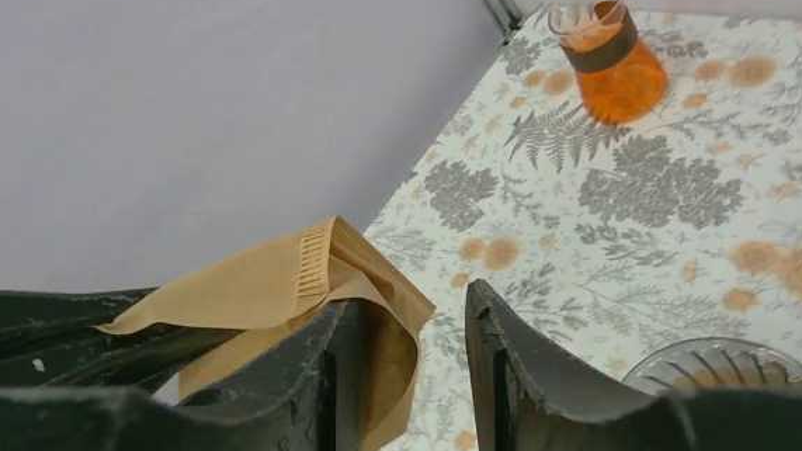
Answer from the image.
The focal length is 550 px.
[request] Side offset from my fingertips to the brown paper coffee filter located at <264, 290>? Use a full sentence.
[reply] The off-center distance of the brown paper coffee filter located at <264, 290> from the gripper centerline is 3.8 cm to the left.
